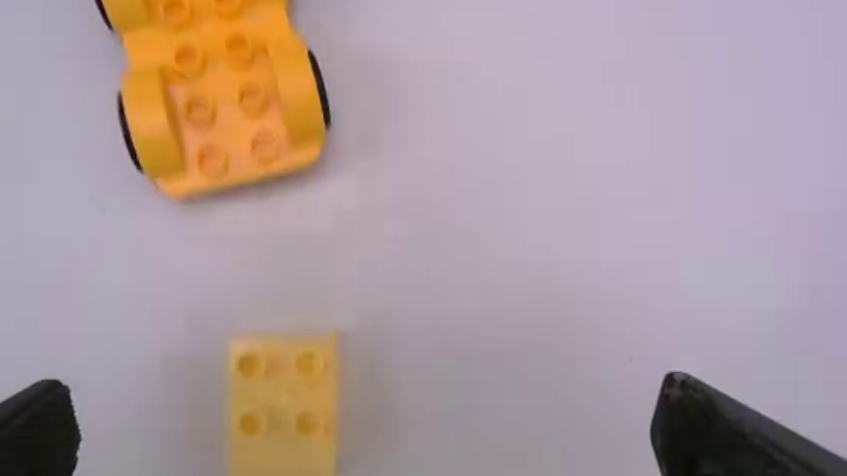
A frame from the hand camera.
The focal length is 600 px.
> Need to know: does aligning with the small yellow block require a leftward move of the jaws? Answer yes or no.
yes
